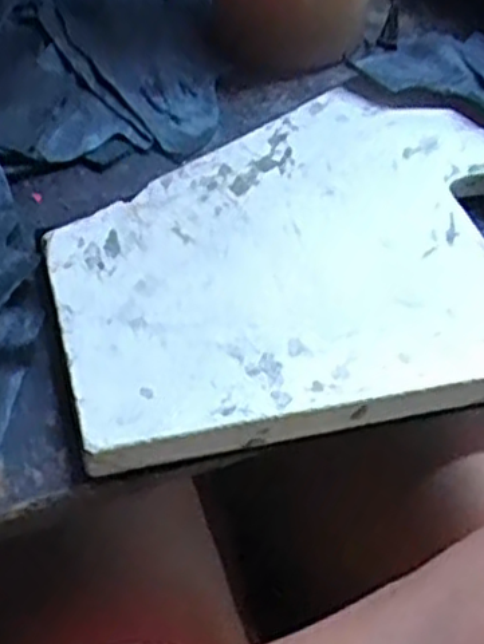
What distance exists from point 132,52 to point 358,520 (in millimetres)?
314

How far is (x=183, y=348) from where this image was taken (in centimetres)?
38.7

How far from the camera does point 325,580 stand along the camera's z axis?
18.37 inches

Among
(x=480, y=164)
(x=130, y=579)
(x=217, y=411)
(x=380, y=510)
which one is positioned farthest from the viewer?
(x=480, y=164)

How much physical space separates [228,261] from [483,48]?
27.0cm

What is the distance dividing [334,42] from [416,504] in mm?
313

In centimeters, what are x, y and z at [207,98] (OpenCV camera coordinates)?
(-2.2, -14.2, 54.6)

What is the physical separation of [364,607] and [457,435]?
18.2 cm

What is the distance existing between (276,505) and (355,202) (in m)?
0.16

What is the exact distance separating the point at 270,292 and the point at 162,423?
9.1 centimetres

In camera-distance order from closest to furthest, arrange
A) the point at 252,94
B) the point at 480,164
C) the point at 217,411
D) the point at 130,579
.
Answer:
the point at 217,411
the point at 130,579
the point at 480,164
the point at 252,94

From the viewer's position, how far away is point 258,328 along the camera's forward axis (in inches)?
15.68

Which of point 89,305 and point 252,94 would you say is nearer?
point 89,305

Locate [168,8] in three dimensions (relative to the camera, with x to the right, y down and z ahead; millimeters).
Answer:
(-51, -218, 593)

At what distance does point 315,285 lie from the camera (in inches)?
16.78

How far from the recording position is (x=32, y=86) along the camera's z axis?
516 millimetres

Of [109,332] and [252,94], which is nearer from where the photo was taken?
[109,332]

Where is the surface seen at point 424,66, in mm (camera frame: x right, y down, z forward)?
(119, -166, 561)

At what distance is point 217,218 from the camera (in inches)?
17.60

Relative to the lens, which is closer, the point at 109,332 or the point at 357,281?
the point at 109,332

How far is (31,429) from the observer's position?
1.233 feet

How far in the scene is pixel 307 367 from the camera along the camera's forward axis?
1.267 feet

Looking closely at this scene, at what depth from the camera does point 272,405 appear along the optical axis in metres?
0.37
